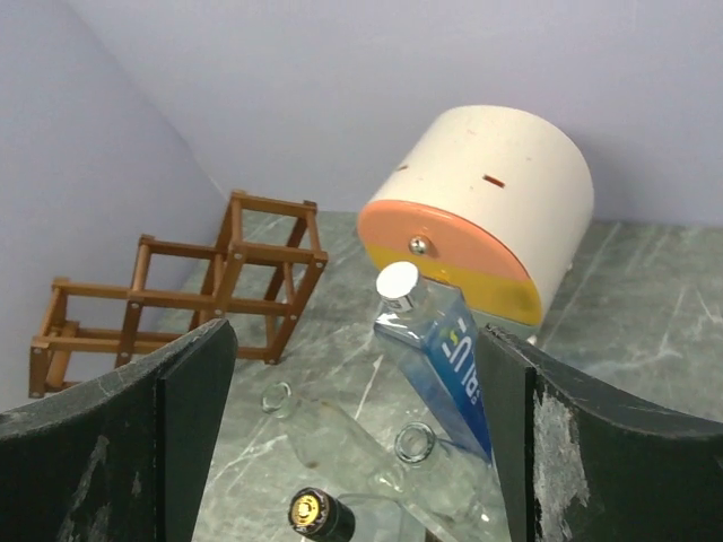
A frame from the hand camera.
Q: Please tell me the depth of the spot at pixel (593, 392) as seen from the camera. Measure in cm. Tell me briefly.
A: The distance from the camera to the spot at pixel (593, 392) is 8.6 cm.
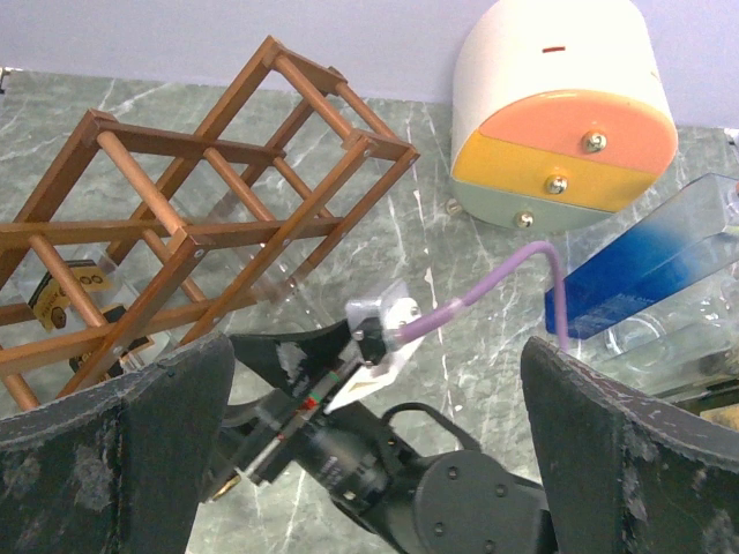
Q: Please tell me the depth of the spot at pixel (256, 114) as seen from the camera. Measure in cm. Tell me briefly.
A: The distance from the camera to the spot at pixel (256, 114) is 67.8 cm.
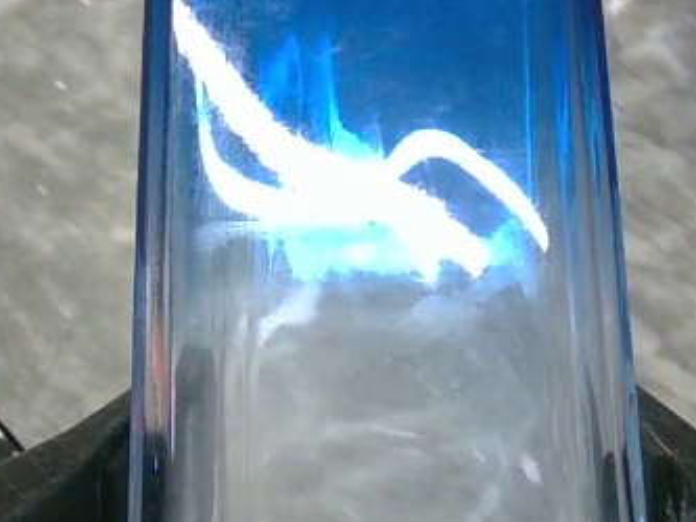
Q: Please tell me the depth of the spot at pixel (552, 19) as seen from the camera. Measure in cm. Tell me briefly.
A: The distance from the camera to the spot at pixel (552, 19) is 11.4 cm.
